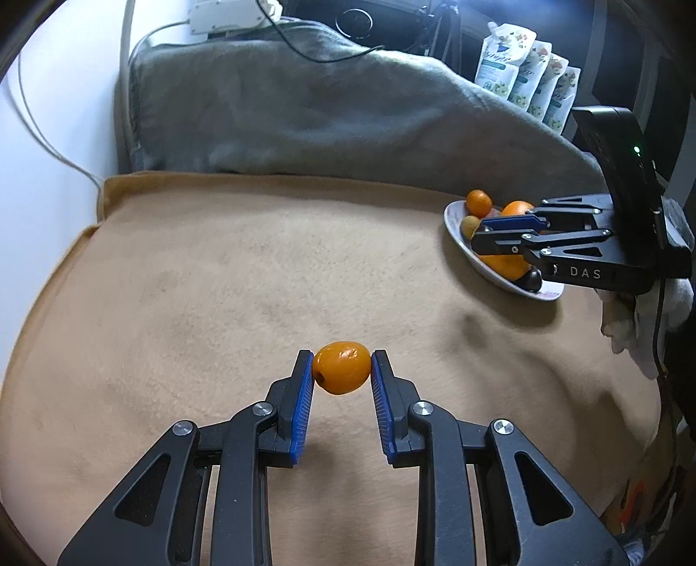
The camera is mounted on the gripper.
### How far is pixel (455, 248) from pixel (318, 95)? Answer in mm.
roughly 230mm

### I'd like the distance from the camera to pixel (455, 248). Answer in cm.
roughly 28.7cm

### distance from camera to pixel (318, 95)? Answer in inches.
roughly 9.2in

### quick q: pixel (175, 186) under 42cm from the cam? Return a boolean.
true

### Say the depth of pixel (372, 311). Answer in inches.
roughly 8.1in

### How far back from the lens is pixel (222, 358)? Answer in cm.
roughly 15.6cm

